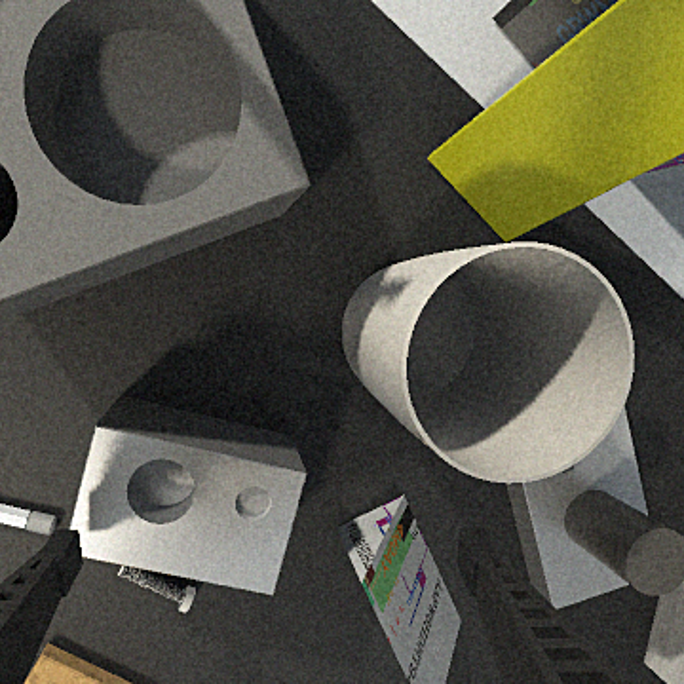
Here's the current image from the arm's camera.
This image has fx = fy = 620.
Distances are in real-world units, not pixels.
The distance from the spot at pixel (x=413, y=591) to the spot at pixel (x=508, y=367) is 9.1 centimetres.
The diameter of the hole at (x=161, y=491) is 2.1 centimetres.
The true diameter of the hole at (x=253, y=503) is 1.1 centimetres.
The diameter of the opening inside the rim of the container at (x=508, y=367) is 5.8 centimetres.
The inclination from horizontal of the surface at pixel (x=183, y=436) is 89 deg.
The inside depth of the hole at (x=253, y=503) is 0.3 centimetres.
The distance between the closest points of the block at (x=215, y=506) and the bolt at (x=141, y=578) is 2.1 centimetres.
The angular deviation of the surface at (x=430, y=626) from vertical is 34 deg.
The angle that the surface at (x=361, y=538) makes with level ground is 90 deg.
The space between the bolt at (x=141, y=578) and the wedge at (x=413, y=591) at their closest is 6.0 centimetres.
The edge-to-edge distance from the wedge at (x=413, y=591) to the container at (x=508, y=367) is 3.9 centimetres.
